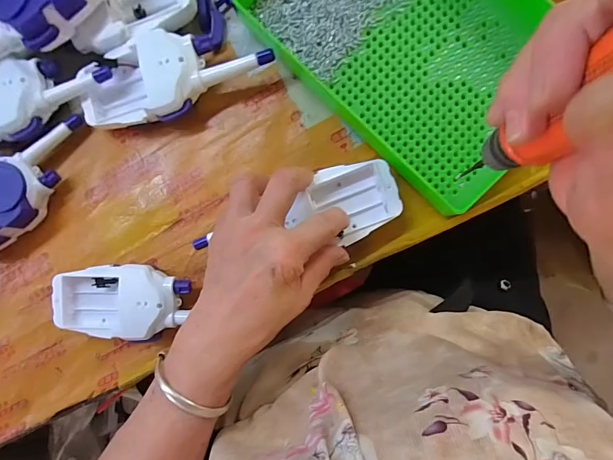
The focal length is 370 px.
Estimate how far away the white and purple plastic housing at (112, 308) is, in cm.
33.1
